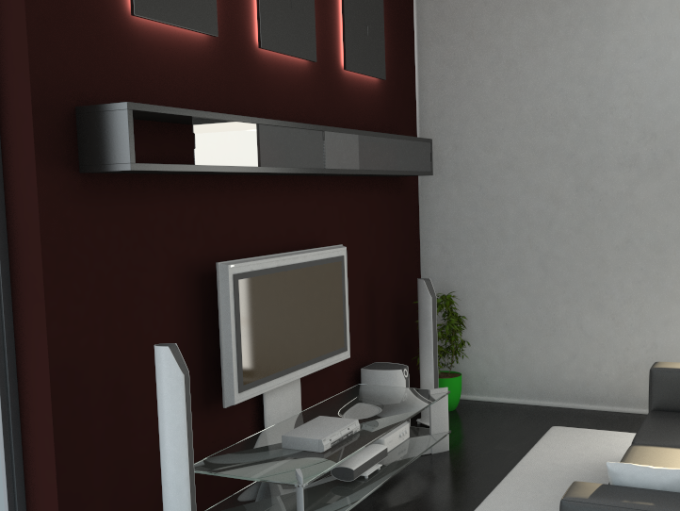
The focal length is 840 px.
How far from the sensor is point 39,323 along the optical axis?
3.77m

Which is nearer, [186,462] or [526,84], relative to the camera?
[186,462]

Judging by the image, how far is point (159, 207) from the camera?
4.40 meters

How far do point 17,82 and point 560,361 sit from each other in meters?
4.87

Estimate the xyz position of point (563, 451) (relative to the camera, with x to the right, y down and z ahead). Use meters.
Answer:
(1.57, 1.37, 5.76)

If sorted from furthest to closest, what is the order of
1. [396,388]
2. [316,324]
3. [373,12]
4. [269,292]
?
[373,12] > [396,388] > [316,324] > [269,292]

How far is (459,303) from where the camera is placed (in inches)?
289

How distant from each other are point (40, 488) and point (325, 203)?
2.82 meters

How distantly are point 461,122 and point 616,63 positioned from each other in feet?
4.50

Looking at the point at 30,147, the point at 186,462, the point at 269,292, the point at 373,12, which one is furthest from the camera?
the point at 373,12

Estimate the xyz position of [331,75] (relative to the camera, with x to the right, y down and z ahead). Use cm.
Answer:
(-5, -129, 602)

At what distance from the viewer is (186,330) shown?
4591 millimetres

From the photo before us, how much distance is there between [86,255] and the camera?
3.95 metres

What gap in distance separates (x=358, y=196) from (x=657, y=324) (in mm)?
2608

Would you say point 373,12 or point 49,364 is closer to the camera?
point 49,364

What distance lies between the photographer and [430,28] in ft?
23.8

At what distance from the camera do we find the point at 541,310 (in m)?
6.99

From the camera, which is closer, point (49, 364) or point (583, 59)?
point (49, 364)

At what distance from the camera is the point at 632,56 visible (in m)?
6.48

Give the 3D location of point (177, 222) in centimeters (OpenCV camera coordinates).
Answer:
(-87, -18, 453)

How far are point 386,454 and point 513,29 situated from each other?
3.72 m

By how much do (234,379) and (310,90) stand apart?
215cm

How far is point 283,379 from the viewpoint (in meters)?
5.11
